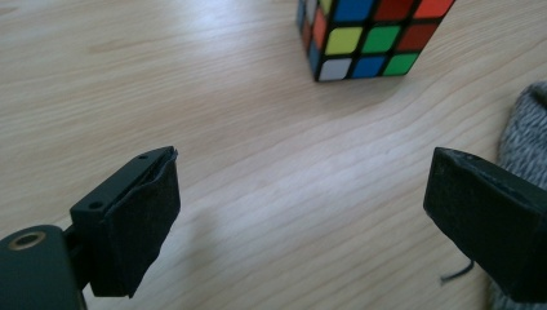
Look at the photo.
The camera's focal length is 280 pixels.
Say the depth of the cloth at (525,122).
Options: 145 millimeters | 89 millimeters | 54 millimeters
145 millimeters
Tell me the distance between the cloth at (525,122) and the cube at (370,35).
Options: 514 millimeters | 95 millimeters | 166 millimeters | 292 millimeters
95 millimeters
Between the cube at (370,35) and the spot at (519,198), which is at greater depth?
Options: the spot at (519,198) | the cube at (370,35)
the cube at (370,35)
